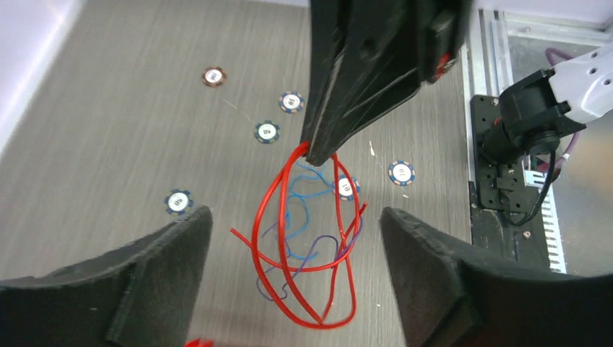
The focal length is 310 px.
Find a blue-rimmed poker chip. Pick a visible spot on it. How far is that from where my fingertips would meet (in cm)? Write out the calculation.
Where the fingertips would meet: pixel (299, 212), depth ≈ 14.9 cm
Blue-rimmed poker chip: pixel (177, 202), depth ≈ 44.5 cm
Forward = object depth − fingertip depth = 44.5 − 14.9 = 29.6 cm
Right of the fingertips ≈ -18.1 cm
Down from the fingertips ≈ 2.1 cm
Distance = √(forward² + right² + down²) = √(29.6² + (-18.1)² + 2.1²) = 34.8 cm
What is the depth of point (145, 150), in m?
0.47
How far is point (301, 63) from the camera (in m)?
0.55
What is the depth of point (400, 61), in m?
0.17
